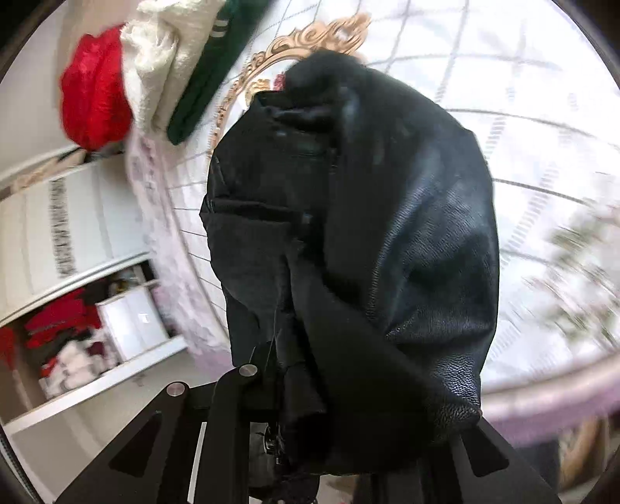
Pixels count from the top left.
Which one's further back, the surface at (470, 232) or the surface at (215, 406)?
the surface at (470, 232)
In this picture, how far from the camera is the surface at (227, 388), in cm?
approximately 6.9 cm
Which has the lower depth value, the surface at (467, 428) or the surface at (264, 377)?
the surface at (467, 428)
what is the distance from camera to the surface at (469, 251) minus the distance to the surface at (244, 392)
I need it in cm.
approximately 2.7 cm
Work out how far the surface at (227, 388) is from the surface at (215, 406). I need it in cm.
approximately 0.9 cm
